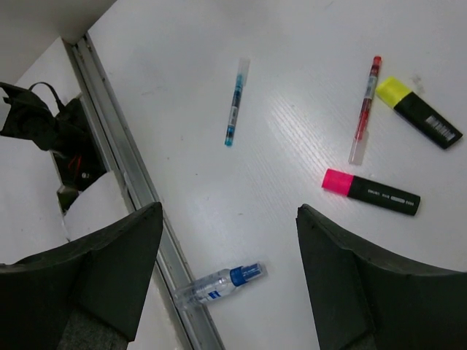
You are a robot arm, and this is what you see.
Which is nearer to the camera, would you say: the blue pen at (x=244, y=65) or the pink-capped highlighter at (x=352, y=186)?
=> pink-capped highlighter
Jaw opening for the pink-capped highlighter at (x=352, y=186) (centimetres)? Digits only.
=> 2.4
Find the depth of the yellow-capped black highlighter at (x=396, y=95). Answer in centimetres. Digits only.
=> 33.4
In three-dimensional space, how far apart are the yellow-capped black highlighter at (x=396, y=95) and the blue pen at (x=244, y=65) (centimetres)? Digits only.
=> 22.4
